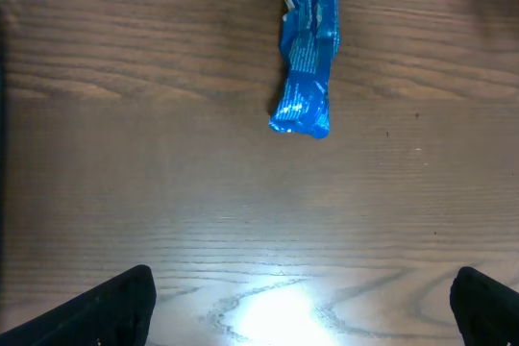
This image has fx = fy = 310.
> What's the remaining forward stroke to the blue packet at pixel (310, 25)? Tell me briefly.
0.240 m from the fingertips.
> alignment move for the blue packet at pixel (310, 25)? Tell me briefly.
Just 0.008 m right and 0.069 m up.
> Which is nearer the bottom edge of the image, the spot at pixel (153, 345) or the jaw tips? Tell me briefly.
The spot at pixel (153, 345) is closer to the bottom edge than the jaw tips.
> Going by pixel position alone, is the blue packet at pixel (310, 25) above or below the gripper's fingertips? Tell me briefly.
The blue packet at pixel (310, 25) appears above the gripper's fingertips in the 2D image.
